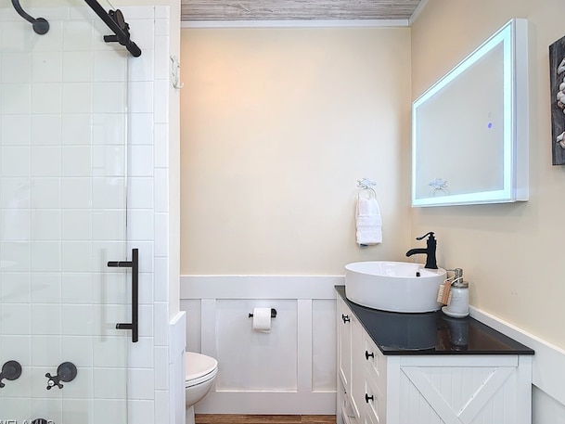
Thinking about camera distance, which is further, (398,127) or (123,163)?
(398,127)

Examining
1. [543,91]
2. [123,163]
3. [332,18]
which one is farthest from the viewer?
[332,18]

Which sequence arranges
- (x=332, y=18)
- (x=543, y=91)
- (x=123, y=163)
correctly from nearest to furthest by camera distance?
(x=543, y=91), (x=123, y=163), (x=332, y=18)

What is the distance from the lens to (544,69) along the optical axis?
1.13m

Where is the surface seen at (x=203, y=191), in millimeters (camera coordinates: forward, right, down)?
(2283, -511, -132)

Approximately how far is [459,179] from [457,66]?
509 millimetres

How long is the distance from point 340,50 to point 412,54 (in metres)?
0.46

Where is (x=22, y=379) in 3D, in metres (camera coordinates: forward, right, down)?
(1.14, -0.85, 0.55)

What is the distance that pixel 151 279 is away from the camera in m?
1.36

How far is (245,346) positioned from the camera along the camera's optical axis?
2273 mm

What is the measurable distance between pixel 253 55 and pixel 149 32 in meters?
1.03

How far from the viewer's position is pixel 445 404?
115 centimetres

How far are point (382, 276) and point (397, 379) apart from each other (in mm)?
517

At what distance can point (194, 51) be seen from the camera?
90.4 inches

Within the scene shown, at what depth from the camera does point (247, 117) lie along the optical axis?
2282 mm

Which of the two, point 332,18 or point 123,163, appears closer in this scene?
point 123,163

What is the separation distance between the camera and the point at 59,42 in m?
1.19

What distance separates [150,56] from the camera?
1361 millimetres

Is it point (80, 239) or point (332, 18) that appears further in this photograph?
point (332, 18)

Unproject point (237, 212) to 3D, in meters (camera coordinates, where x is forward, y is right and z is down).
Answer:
(2.28, -0.29, 0.01)

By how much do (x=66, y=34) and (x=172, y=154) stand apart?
0.52m

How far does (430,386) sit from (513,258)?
55 cm

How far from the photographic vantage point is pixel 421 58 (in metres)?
2.14
